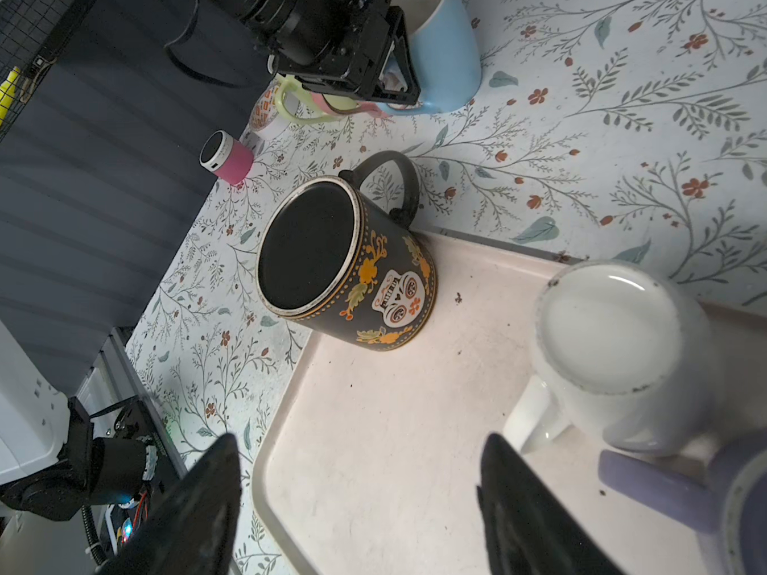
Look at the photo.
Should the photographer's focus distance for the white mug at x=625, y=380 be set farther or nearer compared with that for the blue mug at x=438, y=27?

nearer

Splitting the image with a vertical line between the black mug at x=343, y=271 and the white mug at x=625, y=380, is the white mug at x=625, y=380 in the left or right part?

right

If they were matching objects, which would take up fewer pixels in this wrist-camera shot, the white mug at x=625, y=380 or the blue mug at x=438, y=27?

the blue mug

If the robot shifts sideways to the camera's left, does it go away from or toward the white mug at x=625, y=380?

away from

